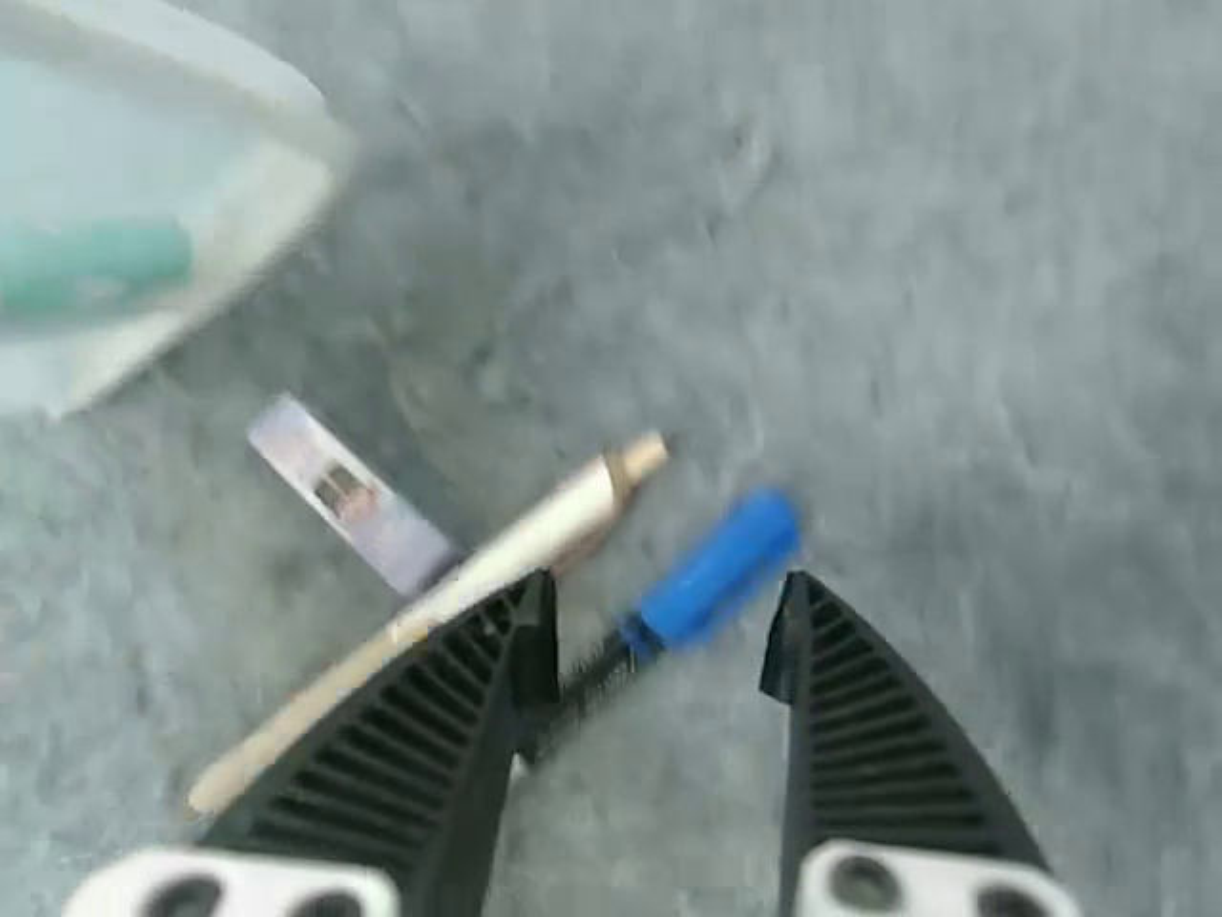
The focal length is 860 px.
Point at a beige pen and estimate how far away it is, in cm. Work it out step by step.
Location: (579, 511)
Edge pixels: (199, 810), (663, 443)
Size in the image = √((663 - 199)² + (810 - 443)²) = 592 px
Actual size ≈ 14.2 cm
Depth = focal length · actual size / size in the image = 860 · 14.2 / 592 = 20.6 cm
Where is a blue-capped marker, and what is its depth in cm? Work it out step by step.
Location: (722, 572)
Edge pixels: (533, 763), (791, 505)
Size in the image = √((791 - 533)² + (763 - 505)²) = 365 px
Actual size ≈ 8.3 cm
Depth = focal length · actual size / size in the image = 860 · 8.3 / 365 = 19.6 cm
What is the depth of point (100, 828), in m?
0.218
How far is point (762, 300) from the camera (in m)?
0.221
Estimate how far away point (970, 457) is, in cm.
19.6
